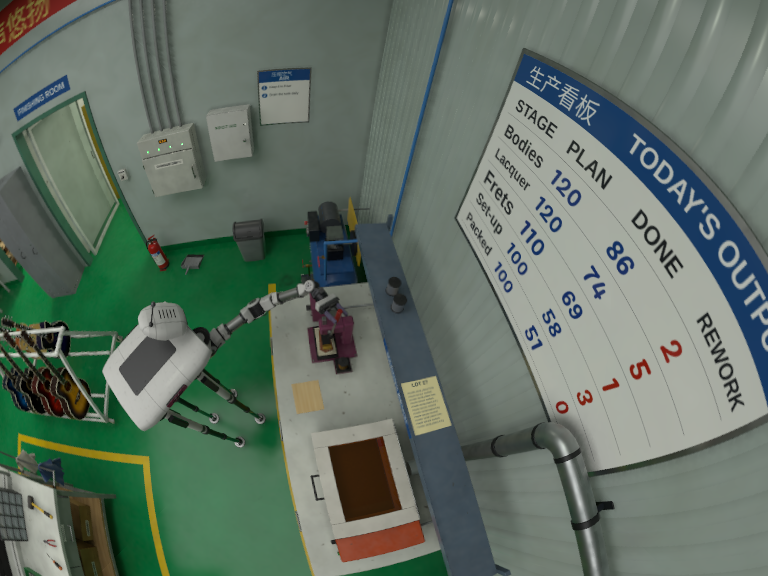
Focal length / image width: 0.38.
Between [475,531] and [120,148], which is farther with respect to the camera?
[120,148]

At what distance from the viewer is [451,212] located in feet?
4.232

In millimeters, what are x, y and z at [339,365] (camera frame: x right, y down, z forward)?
(-255, 444, 1607)

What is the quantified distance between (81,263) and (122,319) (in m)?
1.423

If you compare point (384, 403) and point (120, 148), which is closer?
point (384, 403)

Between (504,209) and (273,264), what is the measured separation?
8.832ft

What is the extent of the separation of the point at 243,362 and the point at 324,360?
3.922 ft

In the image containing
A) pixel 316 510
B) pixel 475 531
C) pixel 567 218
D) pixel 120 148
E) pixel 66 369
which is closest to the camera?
pixel 567 218

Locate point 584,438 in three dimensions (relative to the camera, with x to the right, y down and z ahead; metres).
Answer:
(0.573, 0.430, 0.609)

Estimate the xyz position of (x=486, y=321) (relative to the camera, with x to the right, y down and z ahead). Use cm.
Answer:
(41.9, 13.7, 112.9)

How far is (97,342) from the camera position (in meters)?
2.050

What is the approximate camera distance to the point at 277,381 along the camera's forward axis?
1.545 meters

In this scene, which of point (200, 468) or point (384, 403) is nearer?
point (384, 403)

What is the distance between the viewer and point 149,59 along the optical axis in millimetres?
1214

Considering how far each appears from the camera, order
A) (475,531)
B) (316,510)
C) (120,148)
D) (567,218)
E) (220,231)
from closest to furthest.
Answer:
(567,218)
(475,531)
(316,510)
(120,148)
(220,231)

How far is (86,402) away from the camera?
149.9cm

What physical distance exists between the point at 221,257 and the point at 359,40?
104.77 inches

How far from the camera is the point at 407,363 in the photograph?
1.124m

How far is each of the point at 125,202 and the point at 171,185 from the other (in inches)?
30.94

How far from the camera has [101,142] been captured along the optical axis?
1524 millimetres

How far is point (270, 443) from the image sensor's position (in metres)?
2.018

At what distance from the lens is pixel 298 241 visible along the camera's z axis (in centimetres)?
329.2

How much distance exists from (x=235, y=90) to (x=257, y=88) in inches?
7.46
